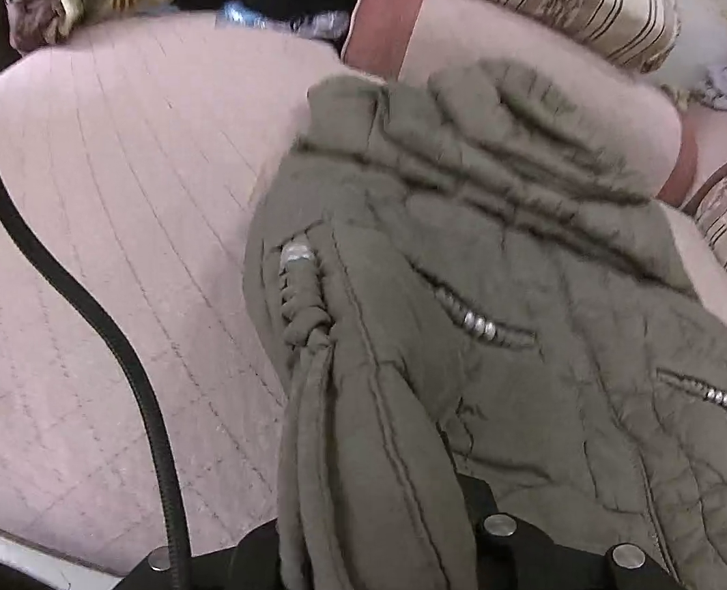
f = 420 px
(1) How much farther into the scene does pixel (x=379, y=155) lie than pixel (x=181, y=346), in mm?
Solution: Roughly 132 millimeters.
(2) how far between pixel (x=379, y=155) and pixel (x=69, y=528)
(in mm)
Solution: Roughly 356 millimeters.
(3) how far away is pixel (x=660, y=533) from pixel (x=713, y=221)
(in mm)
Solution: Roughly 864 millimeters.
(4) In terms of depth, which comes first from the camera: pixel (x=69, y=528) or pixel (x=660, y=533)?
Solution: Pixel (x=69, y=528).
(5) Tell me how far into the scene pixel (x=239, y=361) sits, measured from the camera. (in mm)
Solution: Roughly 233 millimeters.
(6) Check whether the distance from the camera to pixel (x=713, y=221) exceeds 500 millimeters.
Solution: Yes.
